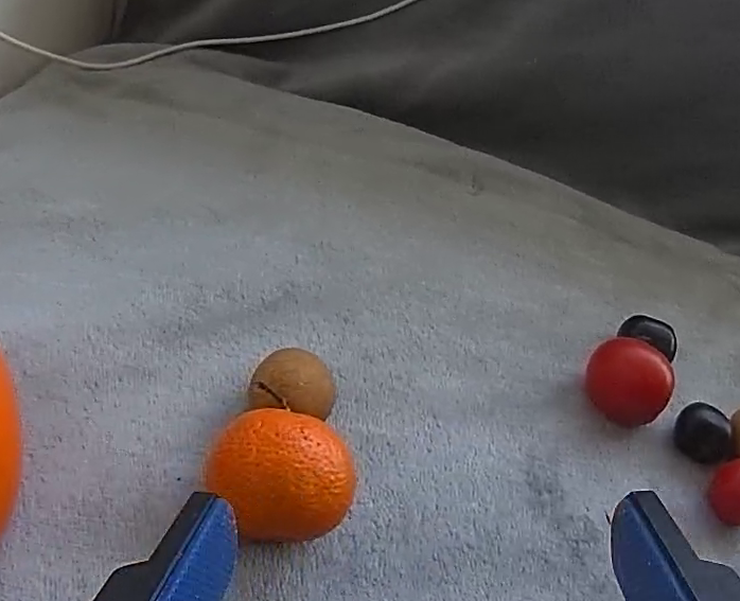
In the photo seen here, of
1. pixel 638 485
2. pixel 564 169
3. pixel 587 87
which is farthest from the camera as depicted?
pixel 564 169

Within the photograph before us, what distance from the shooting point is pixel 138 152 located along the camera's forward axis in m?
0.26

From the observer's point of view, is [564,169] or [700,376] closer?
[700,376]

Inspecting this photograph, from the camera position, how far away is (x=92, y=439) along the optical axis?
166mm

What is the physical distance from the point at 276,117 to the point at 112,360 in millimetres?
162

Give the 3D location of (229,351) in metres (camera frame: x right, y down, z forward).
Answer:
(-0.044, 0.016, 0.201)

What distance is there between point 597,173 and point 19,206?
0.30 meters

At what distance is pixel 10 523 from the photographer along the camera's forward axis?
0.14 metres

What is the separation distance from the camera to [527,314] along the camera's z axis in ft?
0.82

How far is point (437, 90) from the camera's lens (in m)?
0.34

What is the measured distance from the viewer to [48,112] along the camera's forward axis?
0.26 meters

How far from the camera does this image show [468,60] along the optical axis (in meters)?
0.33

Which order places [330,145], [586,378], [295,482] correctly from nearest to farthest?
[295,482] → [586,378] → [330,145]

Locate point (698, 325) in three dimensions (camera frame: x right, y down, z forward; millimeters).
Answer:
(153, 11, 277)

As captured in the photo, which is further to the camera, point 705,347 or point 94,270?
point 705,347

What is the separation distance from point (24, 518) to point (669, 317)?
0.871ft

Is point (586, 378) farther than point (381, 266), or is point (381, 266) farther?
point (381, 266)

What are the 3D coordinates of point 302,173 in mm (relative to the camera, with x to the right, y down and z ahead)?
(-29, -55, 277)

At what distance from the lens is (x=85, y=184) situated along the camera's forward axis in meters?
0.24

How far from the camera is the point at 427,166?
0.30m

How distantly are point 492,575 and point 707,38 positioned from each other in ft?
0.96

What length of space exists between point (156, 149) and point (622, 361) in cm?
20.5

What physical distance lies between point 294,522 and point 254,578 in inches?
0.85
